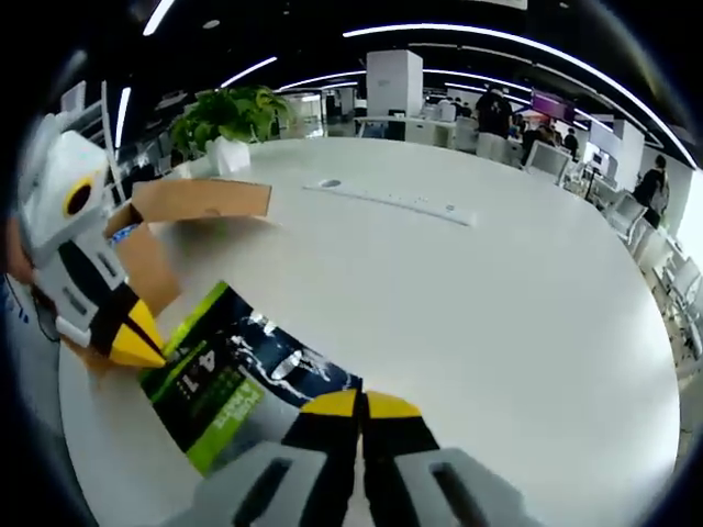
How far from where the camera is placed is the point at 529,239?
25.3cm

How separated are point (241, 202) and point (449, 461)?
11.01 inches

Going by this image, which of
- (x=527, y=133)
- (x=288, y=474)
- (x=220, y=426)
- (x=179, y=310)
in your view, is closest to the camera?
(x=288, y=474)

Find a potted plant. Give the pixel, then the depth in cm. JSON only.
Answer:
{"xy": [231, 115], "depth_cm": 44.3}

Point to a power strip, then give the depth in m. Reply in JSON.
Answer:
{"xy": [395, 201], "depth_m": 0.325}

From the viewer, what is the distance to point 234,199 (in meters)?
0.217

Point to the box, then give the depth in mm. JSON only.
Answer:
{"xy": [198, 200], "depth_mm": 179}

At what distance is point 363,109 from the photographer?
4500 mm

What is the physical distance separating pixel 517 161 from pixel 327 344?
9.248 ft

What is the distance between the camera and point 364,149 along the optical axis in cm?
64.2

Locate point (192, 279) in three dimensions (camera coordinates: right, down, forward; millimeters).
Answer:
(-190, -4, 213)

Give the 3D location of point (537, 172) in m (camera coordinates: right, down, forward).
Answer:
(1.711, -1.060, 1.554)

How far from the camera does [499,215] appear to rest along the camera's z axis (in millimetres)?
301

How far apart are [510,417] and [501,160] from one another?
2714 mm

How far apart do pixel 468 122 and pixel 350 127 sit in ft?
11.431

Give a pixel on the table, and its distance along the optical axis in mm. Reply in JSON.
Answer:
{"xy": [494, 286], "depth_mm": 192}

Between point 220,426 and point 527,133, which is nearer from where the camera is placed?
point 220,426

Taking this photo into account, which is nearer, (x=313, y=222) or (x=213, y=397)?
(x=213, y=397)

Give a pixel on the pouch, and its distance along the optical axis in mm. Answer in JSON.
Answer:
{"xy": [236, 368], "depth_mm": 134}

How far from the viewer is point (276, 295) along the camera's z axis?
191mm

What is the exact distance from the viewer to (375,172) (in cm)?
44.1

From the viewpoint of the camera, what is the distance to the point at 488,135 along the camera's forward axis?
5.942 ft
